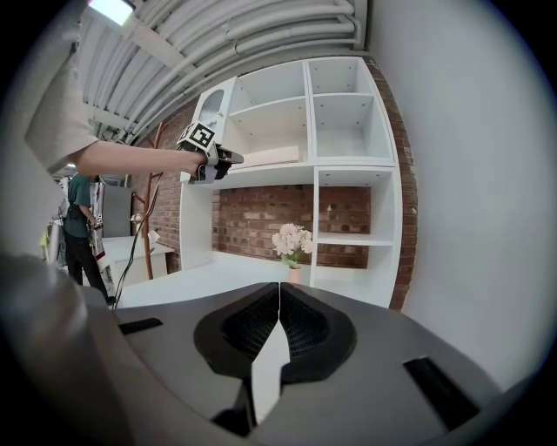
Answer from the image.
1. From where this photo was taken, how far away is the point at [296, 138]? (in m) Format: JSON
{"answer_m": 0.680}
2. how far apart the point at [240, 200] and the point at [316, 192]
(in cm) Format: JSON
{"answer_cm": 58.9}
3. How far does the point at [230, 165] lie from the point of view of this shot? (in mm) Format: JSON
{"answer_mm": 380}
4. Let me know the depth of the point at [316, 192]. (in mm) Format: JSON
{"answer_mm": 426}
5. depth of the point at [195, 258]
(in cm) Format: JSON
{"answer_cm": 72.5}
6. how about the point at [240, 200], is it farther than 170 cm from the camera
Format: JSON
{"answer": false}
